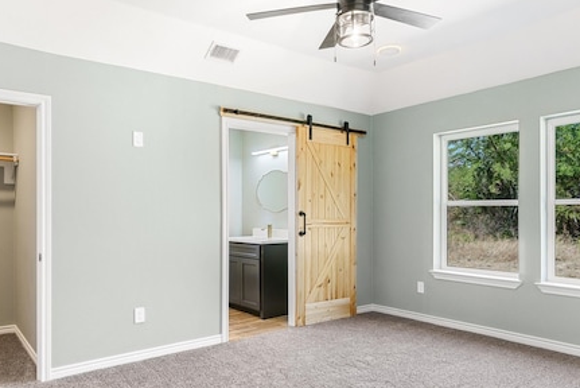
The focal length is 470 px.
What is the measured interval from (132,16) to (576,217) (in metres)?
4.01

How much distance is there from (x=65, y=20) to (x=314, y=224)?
298 cm

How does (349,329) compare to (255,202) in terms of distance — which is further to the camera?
(255,202)

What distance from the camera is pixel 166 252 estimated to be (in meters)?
3.98

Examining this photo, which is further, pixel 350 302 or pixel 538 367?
pixel 350 302

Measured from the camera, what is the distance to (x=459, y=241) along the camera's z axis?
5017 millimetres

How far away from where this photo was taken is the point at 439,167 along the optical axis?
5153 millimetres

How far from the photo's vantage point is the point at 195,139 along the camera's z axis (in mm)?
4224

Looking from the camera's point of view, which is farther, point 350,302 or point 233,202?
point 233,202

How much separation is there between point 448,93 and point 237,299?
11.0 ft

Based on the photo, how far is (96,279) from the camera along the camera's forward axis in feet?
11.8

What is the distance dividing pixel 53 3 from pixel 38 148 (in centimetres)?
100

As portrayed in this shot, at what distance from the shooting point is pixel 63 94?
3.52 meters

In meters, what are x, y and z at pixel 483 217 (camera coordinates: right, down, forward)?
(1.98, 0.25, 4.82)

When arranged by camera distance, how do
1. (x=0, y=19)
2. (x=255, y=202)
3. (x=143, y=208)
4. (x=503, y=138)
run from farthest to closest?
1. (x=255, y=202)
2. (x=503, y=138)
3. (x=143, y=208)
4. (x=0, y=19)

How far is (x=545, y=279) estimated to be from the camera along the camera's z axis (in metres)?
4.22

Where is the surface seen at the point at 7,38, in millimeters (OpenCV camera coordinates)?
(-1944, -1063, 3252)

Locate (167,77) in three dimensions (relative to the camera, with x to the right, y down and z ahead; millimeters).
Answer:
(-1053, -993, 4062)

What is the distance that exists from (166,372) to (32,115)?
7.75 ft

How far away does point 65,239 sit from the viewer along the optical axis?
346 cm

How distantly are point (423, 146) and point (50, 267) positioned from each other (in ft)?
12.6

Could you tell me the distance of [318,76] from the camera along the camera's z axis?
4851mm

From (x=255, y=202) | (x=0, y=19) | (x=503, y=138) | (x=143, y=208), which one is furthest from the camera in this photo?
(x=255, y=202)
